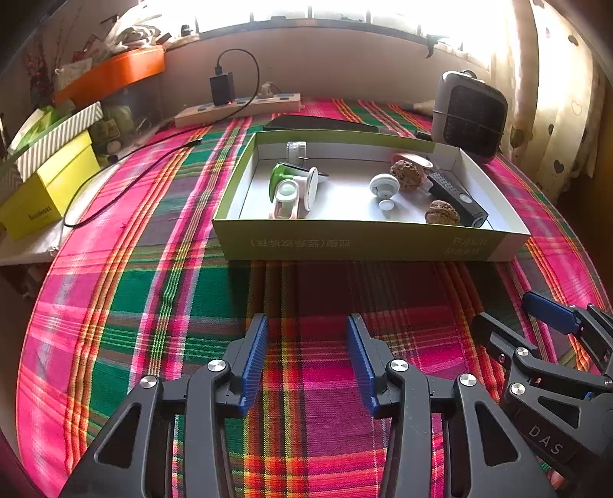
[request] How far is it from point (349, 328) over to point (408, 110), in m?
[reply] 0.565 m.
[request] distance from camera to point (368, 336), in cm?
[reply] 9.9 cm.
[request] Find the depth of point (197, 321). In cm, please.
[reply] 13.0 cm.
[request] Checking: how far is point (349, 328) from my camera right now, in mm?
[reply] 112 mm.
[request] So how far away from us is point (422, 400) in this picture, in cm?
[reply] 5.9 cm.
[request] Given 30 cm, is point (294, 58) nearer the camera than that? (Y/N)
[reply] N.
